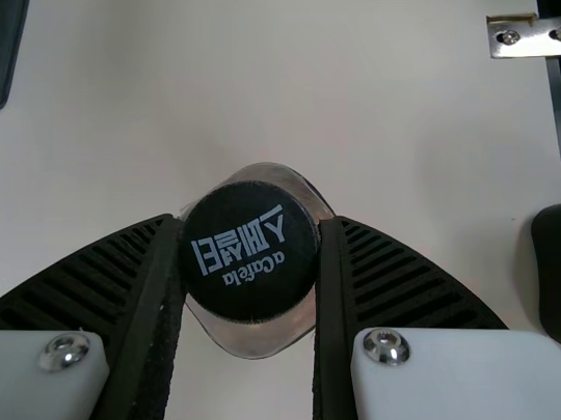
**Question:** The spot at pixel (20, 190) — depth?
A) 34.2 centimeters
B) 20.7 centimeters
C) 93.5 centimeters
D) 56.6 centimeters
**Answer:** A

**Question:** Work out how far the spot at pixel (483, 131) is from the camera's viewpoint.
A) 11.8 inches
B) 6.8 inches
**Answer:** A

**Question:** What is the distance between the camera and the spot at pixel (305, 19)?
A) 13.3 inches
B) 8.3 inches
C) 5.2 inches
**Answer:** A

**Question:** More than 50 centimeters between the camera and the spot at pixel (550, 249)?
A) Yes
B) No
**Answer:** B

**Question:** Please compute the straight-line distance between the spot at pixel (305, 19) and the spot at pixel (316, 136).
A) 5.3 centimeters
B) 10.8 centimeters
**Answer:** B

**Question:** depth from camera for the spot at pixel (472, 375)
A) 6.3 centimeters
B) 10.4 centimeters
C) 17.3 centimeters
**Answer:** A

